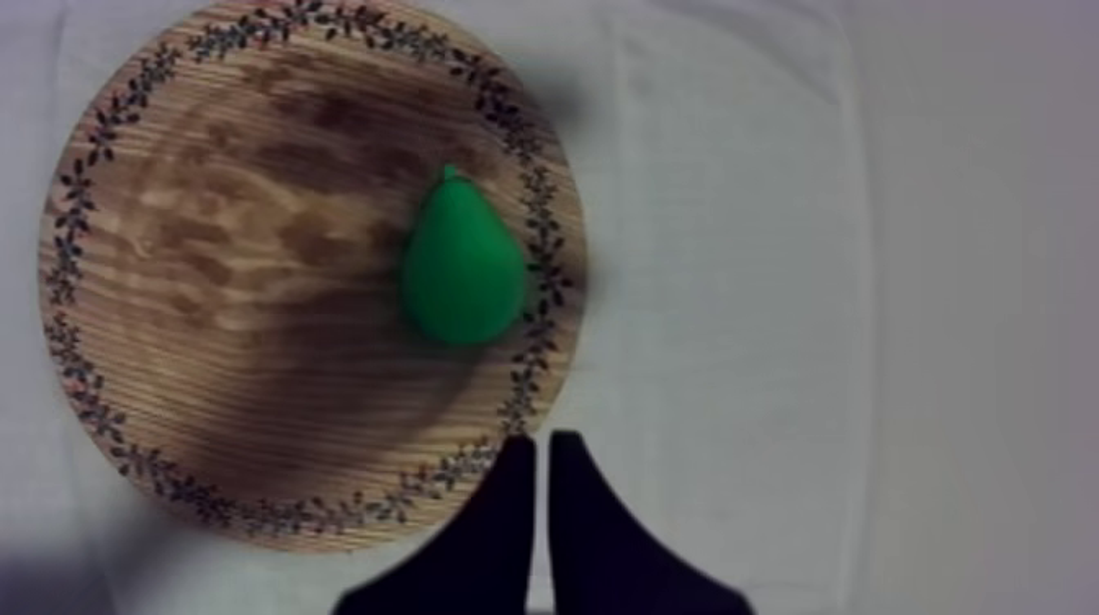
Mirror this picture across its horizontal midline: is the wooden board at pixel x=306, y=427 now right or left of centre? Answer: Left
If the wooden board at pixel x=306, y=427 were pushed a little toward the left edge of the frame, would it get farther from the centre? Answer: Yes
